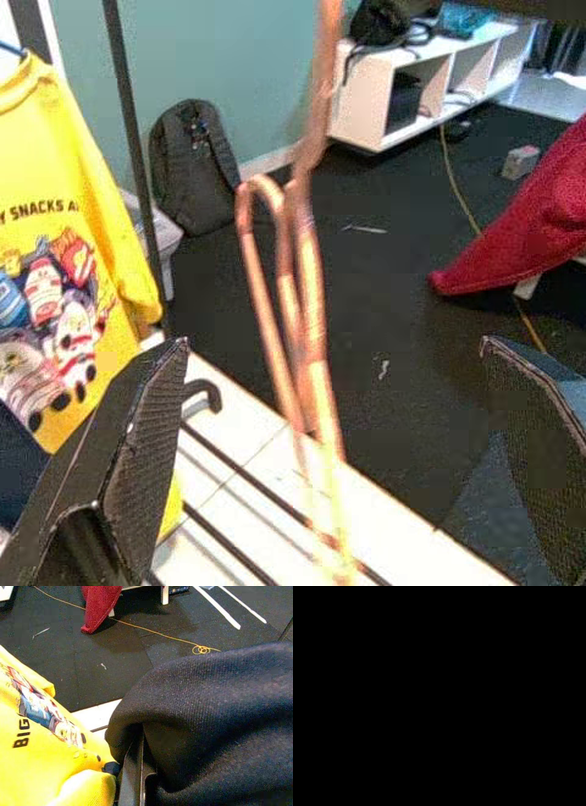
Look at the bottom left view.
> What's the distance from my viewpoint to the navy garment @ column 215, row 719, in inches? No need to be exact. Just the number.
2
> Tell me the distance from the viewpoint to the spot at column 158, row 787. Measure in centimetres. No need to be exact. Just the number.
7
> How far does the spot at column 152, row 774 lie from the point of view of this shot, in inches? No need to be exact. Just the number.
3
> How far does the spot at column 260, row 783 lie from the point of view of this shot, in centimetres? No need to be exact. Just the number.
5
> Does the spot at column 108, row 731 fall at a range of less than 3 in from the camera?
no
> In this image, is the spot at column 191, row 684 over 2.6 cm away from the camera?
yes
